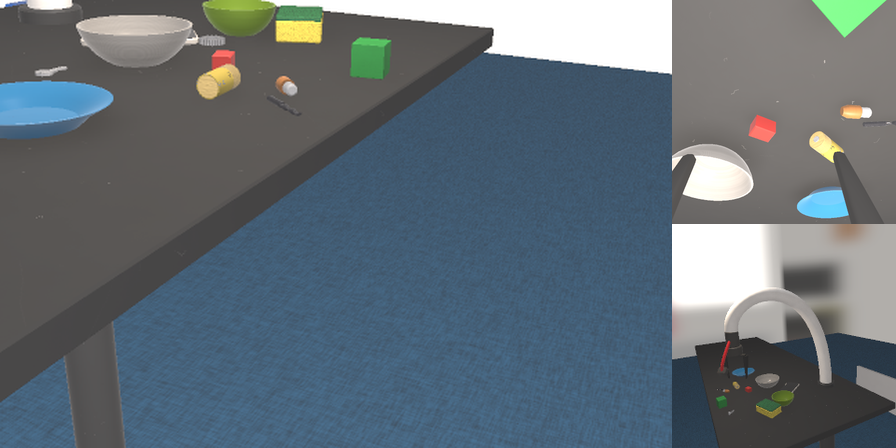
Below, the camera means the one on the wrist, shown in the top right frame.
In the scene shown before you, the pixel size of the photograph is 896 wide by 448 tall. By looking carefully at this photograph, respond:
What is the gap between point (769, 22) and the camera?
0.160 m

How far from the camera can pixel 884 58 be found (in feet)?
0.608

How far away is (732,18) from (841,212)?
0.450 m

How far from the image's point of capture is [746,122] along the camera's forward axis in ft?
0.805

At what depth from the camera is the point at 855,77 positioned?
199 millimetres

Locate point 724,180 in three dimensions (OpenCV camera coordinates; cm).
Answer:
(-10.5, 12.0, 31.7)

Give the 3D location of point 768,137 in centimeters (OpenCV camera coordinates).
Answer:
(-2.0, 3.3, 23.3)

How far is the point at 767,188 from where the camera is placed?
14.81 inches

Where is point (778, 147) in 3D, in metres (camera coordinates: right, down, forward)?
(-0.009, 0.055, 0.283)

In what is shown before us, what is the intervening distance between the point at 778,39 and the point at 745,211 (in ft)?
1.461

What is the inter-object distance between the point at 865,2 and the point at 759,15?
0.085m

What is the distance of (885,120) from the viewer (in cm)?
24.6

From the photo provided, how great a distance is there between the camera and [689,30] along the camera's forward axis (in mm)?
163

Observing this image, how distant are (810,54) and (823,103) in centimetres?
6.9

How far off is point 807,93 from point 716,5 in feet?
0.416

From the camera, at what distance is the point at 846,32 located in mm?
130

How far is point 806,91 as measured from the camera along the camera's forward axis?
8.35 inches
